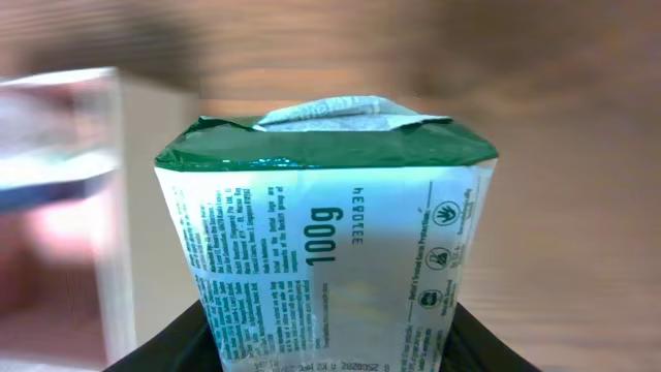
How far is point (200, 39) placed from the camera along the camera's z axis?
272mm

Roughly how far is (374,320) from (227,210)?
0.113 feet

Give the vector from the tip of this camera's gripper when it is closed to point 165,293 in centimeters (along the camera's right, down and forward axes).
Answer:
(-11.5, 4.3, 14.3)

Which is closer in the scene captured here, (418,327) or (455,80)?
(418,327)

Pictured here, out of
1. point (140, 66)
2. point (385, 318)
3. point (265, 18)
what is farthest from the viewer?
point (140, 66)

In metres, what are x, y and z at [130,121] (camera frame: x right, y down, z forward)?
(-0.123, -0.040, 0.208)

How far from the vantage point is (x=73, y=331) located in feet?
1.071

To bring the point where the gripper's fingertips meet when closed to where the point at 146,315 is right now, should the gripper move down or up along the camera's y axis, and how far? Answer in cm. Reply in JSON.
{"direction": "down", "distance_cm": 5.1}

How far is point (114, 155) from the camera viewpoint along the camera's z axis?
195 millimetres

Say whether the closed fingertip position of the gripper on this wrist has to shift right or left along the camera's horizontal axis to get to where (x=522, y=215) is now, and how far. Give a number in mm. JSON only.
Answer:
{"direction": "right", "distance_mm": 136}

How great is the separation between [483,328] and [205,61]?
0.910 ft

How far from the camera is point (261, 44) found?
0.858ft

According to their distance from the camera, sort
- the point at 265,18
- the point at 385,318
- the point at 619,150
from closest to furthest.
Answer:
the point at 385,318, the point at 619,150, the point at 265,18

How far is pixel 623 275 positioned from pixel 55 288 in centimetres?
48.1

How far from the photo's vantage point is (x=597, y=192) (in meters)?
0.221

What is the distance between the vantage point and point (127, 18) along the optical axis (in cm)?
28.5

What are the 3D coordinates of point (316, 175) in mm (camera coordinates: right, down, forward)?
(-2, -1, 51)

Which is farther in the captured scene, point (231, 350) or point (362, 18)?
point (362, 18)

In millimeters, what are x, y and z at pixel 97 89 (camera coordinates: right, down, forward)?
(-132, -55, 191)

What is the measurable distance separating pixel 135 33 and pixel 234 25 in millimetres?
93

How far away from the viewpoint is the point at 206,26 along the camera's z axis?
27.0cm

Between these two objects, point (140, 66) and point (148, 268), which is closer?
point (148, 268)

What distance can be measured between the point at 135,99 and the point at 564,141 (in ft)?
0.926

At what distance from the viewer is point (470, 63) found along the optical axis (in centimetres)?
23.0

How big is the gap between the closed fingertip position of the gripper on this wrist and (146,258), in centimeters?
17.2

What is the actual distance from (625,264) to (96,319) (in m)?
0.441

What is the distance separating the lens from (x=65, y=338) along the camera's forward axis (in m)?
0.329
